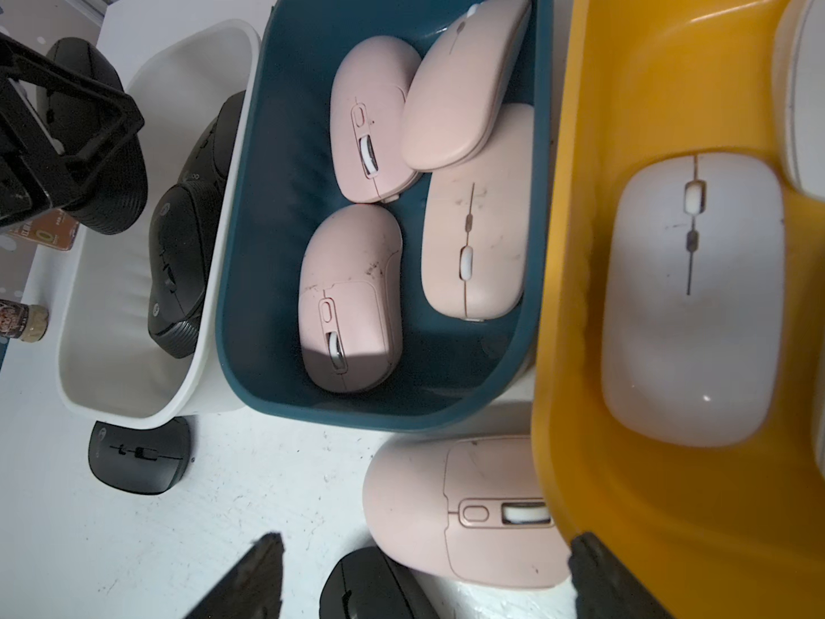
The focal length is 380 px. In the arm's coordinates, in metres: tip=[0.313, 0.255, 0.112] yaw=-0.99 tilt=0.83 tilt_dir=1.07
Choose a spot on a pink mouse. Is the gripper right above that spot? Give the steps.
Pink mouse: pixel (458, 520)
Where the gripper would land: (502, 511)
Error right in the picture: about -0.017 m
Error up in the picture: about -0.003 m
Picture right, in the arm's axes = (cos(yaw), sin(yaw)) = (cos(-0.99), sin(-0.99)) = (0.549, -0.836)
Picture up, in the arm's axes = (-sin(yaw), cos(yaw)) = (0.836, 0.549)
Move = error right * picture right + error up * picture up = -0.017 * (0.549, -0.836) + (-0.003) * (0.836, 0.549) = (-0.012, 0.013) m
New position = tip + move = (0.313, 0.255) + (-0.012, 0.013) = (0.301, 0.268) m
Distance to move = sqrt((-0.012)^2 + 0.013^2) = 0.018 m
Lined up (within 0.02 m)? 0.018 < 0.02, so yes
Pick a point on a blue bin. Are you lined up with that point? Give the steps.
Blue bin: pixel (462, 359)
Where the gripper would land: (502, 511)
Error right in the picture: about -0.025 m
Error up in the picture: about 0.063 m
Picture right, in the arm's axes = (cos(yaw), sin(yaw)) = (cos(-0.99), sin(-0.99)) = (0.549, -0.836)
Picture up, in the arm's axes = (-sin(yaw), cos(yaw)) = (0.836, 0.549)
Move = error right * picture right + error up * picture up = -0.025 * (0.549, -0.836) + 0.063 * (0.836, 0.549) = (0.039, 0.055) m
New position = tip + move = (0.313, 0.255) + (0.039, 0.055) = (0.352, 0.310) m
Distance to move = sqrt(0.039^2 + 0.055^2) = 0.067 m
Lined up (within 0.02 m)? 0.067 >= 0.02, so no
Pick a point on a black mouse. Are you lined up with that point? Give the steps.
Black mouse: pixel (138, 461)
Where the gripper would land: (502, 511)
Error right in the picture: about -0.266 m
Error up in the picture: about 0.010 m
Picture right, in the arm's axes = (cos(yaw), sin(yaw)) = (cos(-0.99), sin(-0.99)) = (0.549, -0.836)
Picture up, in the arm's axes = (-sin(yaw), cos(yaw)) = (0.836, 0.549)
Move = error right * picture right + error up * picture up = -0.266 * (0.549, -0.836) + 0.010 * (0.836, 0.549) = (-0.138, 0.228) m
New position = tip + move = (0.313, 0.255) + (-0.138, 0.228) = (0.175, 0.483) m
Distance to move = sqrt((-0.138)^2 + 0.228^2) = 0.267 m
Lined up (within 0.02 m)? 0.267 >= 0.02, so no
